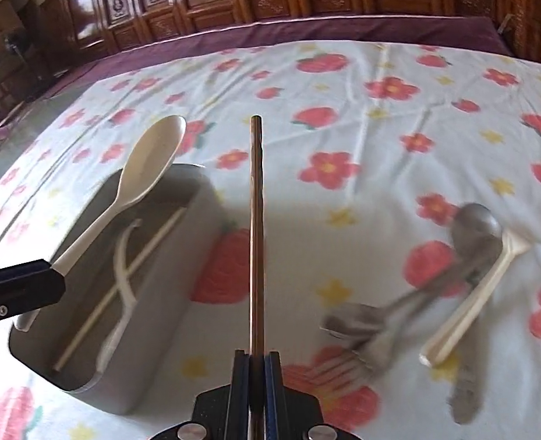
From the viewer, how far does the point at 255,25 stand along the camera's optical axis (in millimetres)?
1122

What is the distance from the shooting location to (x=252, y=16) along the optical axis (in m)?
1.19

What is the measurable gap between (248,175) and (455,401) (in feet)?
0.90

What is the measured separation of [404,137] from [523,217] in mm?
149

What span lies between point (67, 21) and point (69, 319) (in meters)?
1.86

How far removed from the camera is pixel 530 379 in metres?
0.17

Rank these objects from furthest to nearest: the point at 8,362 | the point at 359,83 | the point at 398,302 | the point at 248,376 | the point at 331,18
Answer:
the point at 331,18 → the point at 359,83 → the point at 8,362 → the point at 398,302 → the point at 248,376

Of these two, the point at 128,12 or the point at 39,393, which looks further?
the point at 128,12

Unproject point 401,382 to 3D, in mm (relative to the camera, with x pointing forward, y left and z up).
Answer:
(193, -82, -97)

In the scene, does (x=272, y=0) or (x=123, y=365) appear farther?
(x=272, y=0)

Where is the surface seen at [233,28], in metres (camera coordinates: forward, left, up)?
(1.155, 0.122, 0.694)

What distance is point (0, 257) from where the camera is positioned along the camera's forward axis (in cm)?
39.6

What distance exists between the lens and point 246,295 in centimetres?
26.4

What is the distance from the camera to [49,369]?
24.9cm

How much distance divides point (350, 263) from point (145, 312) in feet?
0.49

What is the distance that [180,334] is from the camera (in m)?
0.25

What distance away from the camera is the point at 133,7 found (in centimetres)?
130.9
